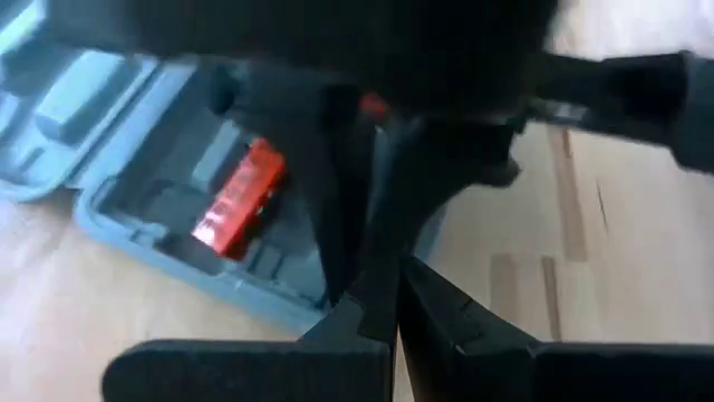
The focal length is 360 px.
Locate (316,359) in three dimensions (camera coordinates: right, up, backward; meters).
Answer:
(-0.004, -0.015, -0.035)

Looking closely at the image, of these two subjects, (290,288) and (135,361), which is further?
(290,288)

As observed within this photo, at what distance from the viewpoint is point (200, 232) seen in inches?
5.28

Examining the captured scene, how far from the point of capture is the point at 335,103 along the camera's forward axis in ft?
0.320

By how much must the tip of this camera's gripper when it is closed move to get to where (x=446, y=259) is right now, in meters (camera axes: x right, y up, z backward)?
(0.025, -0.003, -0.035)

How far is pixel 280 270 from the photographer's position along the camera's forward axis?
0.142 meters

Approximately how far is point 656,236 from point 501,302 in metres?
0.076

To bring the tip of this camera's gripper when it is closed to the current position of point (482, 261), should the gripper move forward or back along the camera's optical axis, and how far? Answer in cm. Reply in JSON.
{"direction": "forward", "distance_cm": 3.5}

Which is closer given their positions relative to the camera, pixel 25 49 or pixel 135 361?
pixel 135 361

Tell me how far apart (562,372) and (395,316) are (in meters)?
0.037

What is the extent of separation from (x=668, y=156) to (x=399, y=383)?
15.9cm

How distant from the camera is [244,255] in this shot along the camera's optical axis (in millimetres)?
142

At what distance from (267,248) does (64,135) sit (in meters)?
0.101

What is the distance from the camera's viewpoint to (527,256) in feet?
0.478

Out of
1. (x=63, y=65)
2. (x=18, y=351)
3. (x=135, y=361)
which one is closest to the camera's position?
(x=135, y=361)

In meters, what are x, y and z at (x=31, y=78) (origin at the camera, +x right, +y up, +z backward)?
(-0.150, 0.058, -0.164)

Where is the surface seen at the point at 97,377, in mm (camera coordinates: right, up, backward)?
(-93, -61, -126)

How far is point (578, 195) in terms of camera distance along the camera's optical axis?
0.157 metres

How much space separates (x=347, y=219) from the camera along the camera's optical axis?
0.385ft

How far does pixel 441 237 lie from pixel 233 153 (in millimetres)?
95

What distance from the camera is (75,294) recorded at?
13.7cm

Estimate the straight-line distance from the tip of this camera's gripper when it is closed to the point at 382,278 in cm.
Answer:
2.6

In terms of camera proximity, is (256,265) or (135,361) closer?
(135,361)

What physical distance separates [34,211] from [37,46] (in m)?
0.082

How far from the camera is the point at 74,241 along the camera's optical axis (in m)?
0.144

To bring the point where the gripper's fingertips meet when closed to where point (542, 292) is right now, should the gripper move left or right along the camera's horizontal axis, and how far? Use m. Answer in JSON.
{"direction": "right", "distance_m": 0.061}

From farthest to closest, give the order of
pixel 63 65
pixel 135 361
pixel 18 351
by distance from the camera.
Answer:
1. pixel 63 65
2. pixel 18 351
3. pixel 135 361
